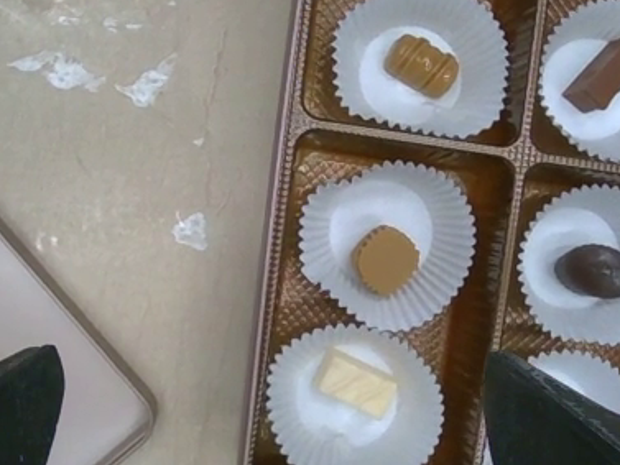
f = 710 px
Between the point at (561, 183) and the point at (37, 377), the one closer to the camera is the point at (37, 377).
